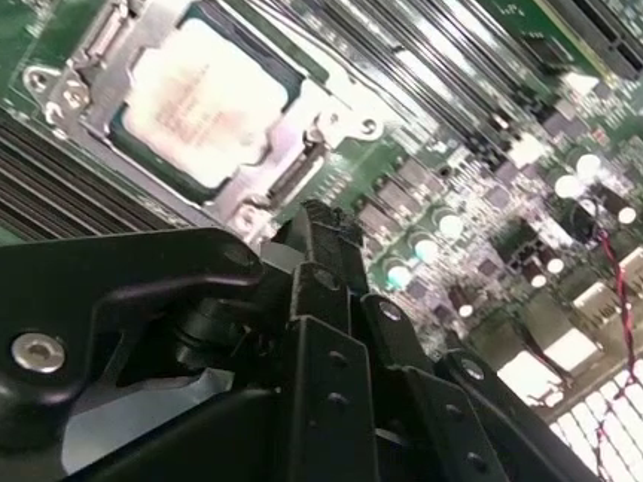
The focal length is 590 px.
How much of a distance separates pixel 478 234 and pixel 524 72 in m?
0.059

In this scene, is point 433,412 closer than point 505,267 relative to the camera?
Yes

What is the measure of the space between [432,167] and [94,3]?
0.399ft

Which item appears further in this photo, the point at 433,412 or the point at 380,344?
the point at 380,344

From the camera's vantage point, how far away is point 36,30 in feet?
0.593

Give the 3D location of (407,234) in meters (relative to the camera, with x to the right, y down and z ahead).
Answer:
(0.031, -0.002, 0.221)

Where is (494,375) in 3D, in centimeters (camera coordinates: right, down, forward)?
(3.5, 2.7, 12.0)

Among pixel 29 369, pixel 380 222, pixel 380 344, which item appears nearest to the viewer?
pixel 29 369

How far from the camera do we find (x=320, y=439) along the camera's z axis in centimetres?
7.2

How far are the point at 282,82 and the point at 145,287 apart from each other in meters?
0.115

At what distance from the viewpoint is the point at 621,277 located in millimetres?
214

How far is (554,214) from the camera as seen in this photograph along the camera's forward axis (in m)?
0.221

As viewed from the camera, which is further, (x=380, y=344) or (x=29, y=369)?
(x=380, y=344)

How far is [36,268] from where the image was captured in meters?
0.079

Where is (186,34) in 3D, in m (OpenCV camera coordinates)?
(-0.041, -0.062, 0.178)

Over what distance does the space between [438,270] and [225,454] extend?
0.168m

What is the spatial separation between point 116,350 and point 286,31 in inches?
4.95

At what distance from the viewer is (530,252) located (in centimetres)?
21.6

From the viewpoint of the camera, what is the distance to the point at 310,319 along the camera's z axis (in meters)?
0.098

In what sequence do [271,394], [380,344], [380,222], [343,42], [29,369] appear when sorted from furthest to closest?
[380,222]
[343,42]
[380,344]
[271,394]
[29,369]

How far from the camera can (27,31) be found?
7.12 inches

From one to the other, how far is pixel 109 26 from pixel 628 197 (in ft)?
0.612

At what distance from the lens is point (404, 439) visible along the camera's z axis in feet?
0.301
